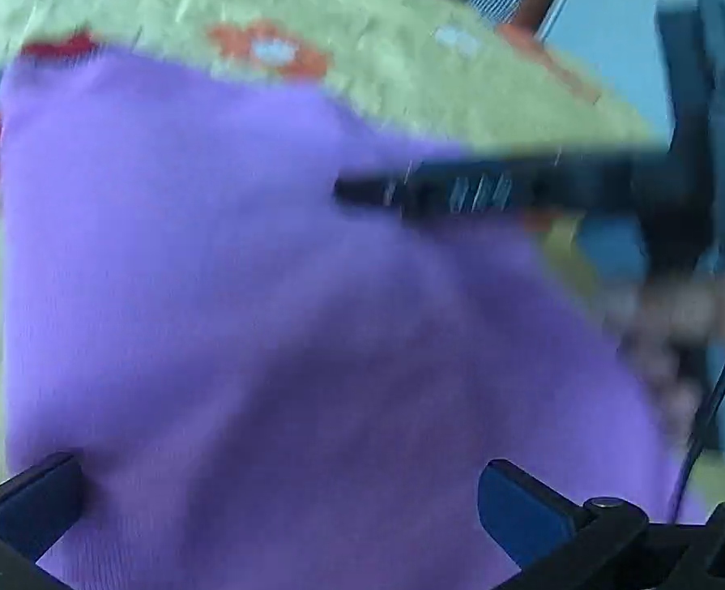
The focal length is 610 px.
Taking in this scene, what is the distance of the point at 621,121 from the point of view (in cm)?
62.1

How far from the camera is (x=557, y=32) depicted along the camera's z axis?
1383mm

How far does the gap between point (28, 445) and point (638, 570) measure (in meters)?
0.14

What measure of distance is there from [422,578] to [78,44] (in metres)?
0.31

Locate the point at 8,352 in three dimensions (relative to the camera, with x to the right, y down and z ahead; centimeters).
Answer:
(-10.1, 1.6, 15.2)

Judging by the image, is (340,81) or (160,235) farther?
(340,81)

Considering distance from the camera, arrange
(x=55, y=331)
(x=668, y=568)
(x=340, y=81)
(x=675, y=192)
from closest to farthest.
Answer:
1. (x=668, y=568)
2. (x=55, y=331)
3. (x=675, y=192)
4. (x=340, y=81)

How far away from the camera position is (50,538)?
107 mm

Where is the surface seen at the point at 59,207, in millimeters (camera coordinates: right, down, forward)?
(-105, -32, 192)

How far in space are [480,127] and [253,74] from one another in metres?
0.17

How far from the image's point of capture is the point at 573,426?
211mm

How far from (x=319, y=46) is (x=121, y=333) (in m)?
0.34

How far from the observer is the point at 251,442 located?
0.16m

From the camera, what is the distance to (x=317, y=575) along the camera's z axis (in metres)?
0.14

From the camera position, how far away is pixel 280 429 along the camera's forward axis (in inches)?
6.48

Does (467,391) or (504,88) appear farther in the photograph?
(504,88)

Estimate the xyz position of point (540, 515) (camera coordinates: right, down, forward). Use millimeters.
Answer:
(35, 42, 108)

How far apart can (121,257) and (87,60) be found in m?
0.16

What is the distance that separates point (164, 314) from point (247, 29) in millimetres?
316

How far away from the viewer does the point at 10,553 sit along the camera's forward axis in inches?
2.69

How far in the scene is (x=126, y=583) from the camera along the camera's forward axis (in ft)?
0.40

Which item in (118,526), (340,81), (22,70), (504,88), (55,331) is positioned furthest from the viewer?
(504,88)

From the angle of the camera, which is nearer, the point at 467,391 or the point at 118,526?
the point at 118,526
